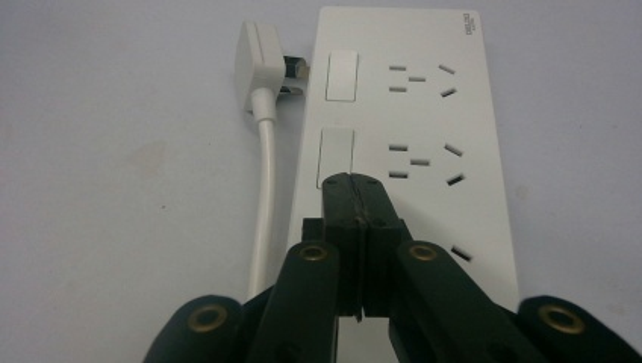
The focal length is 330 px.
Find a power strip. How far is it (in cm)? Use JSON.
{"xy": [400, 124], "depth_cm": 14.5}
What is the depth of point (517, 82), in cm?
18.1
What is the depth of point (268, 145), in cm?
15.0
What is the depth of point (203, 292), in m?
0.145
